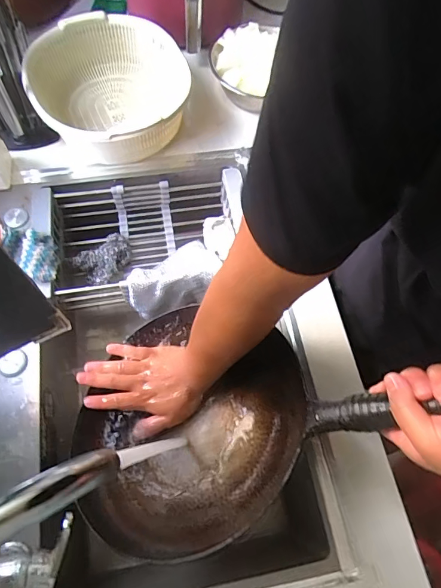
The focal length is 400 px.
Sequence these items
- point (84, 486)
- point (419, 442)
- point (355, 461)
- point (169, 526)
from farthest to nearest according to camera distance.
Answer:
point (355, 461)
point (169, 526)
point (419, 442)
point (84, 486)

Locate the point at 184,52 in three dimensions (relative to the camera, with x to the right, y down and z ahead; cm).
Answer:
(-7.1, -47.6, 77.7)

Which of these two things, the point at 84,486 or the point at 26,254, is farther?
the point at 26,254

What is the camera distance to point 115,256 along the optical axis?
2.262 feet

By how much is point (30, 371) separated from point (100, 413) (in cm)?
11.8

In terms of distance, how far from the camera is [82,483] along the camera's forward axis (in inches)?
10.31

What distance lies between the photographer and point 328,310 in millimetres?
633

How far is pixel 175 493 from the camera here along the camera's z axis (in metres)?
0.548

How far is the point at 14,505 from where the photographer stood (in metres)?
0.230

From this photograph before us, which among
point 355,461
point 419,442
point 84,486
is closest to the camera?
point 84,486

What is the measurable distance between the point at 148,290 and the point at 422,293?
0.397m

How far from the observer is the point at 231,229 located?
0.717m

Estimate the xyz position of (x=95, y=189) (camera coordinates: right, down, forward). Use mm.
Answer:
(-226, -189, 718)

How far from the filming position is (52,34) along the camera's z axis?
0.700 metres

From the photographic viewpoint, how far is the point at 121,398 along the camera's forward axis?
60.3 centimetres

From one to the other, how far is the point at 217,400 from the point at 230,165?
16.45 inches

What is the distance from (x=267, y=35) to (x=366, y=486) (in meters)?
0.813

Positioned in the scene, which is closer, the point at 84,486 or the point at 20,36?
the point at 84,486

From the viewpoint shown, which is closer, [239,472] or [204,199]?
[239,472]

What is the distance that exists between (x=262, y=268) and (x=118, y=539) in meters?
0.366

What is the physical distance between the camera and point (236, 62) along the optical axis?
0.778m

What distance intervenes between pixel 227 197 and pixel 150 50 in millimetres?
319

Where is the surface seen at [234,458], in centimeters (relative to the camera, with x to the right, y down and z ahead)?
(1.8, 21.9, 54.3)
